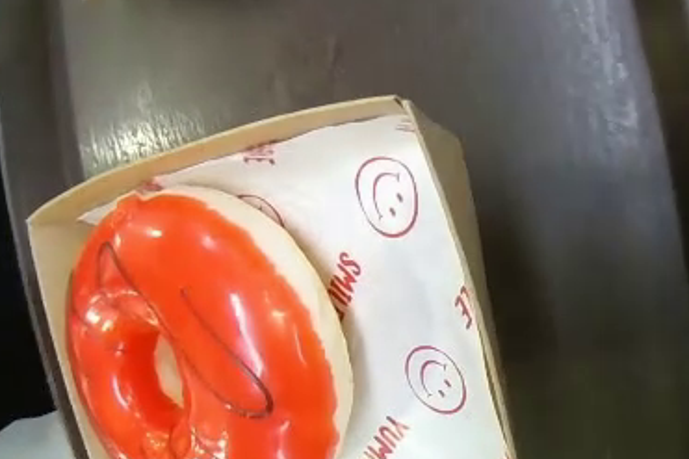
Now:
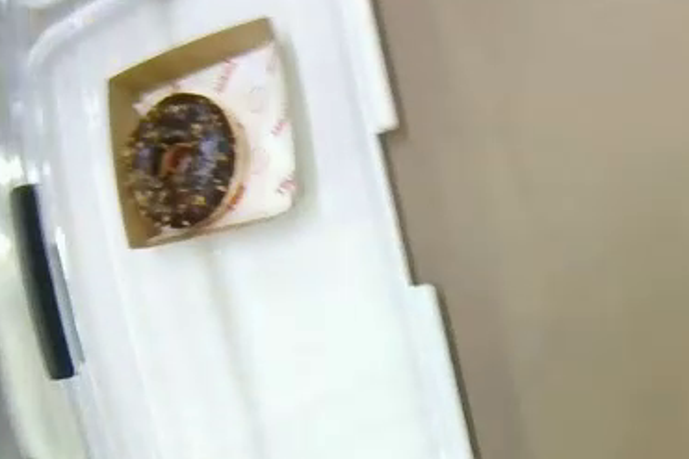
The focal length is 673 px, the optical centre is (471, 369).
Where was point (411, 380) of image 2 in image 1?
out of view
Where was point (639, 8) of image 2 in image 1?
out of view
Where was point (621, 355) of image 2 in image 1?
out of view
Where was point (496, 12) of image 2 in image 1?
out of view
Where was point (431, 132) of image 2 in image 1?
out of view
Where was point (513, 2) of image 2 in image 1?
out of view
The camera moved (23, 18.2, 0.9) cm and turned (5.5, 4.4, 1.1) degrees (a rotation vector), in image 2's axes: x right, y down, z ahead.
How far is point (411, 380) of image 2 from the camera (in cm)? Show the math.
Match in image 1: out of view, so can't triangulate
Depth ≈ 44.0 cm
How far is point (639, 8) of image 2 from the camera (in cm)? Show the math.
Match in image 1: out of view, so can't triangulate
Depth ≈ 37.2 cm
